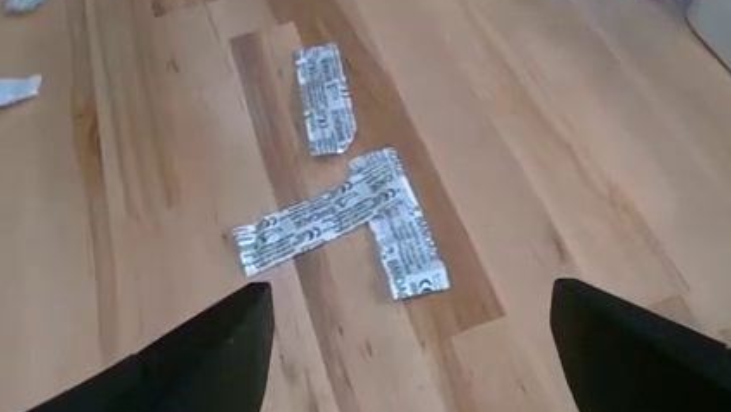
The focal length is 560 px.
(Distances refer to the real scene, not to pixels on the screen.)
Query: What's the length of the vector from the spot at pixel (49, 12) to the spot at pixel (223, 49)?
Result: about 135 millimetres
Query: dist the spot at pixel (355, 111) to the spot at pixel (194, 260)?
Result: about 124 millimetres
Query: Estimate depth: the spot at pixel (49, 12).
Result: about 387 millimetres
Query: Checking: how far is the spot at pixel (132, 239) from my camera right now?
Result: about 294 millimetres
